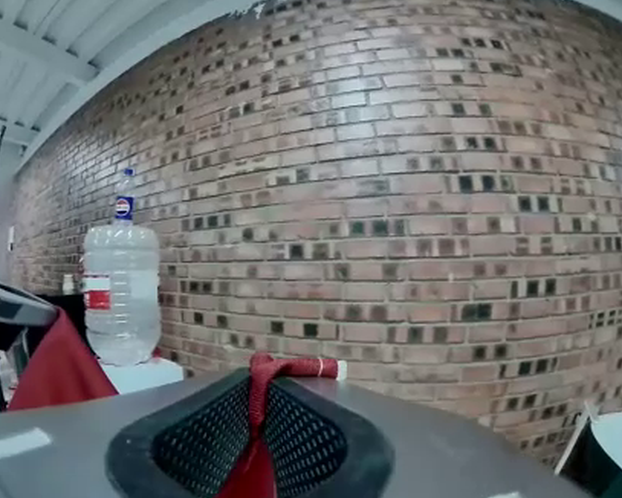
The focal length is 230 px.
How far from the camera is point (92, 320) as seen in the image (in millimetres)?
470

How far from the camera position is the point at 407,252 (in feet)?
2.17

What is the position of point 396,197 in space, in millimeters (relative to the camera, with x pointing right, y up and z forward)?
(251, 148, 675)

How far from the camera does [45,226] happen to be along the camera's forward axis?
112.2 cm

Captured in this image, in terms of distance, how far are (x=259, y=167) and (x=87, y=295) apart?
686 millimetres

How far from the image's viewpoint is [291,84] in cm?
75.6

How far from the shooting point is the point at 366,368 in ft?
2.17

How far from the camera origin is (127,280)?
52.2 cm

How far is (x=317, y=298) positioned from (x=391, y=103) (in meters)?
0.67

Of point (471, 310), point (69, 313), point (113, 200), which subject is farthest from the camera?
point (113, 200)

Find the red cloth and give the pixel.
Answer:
[240, 497]

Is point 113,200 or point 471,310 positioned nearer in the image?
point 471,310

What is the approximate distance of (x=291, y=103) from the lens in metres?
0.75

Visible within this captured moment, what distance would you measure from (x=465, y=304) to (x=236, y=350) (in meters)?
0.74

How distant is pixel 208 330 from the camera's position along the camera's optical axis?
764 millimetres

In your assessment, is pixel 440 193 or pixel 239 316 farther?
pixel 239 316

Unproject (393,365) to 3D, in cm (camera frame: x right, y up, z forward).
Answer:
(25.6, -34.0, 64.8)

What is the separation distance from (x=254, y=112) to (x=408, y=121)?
0.53 m
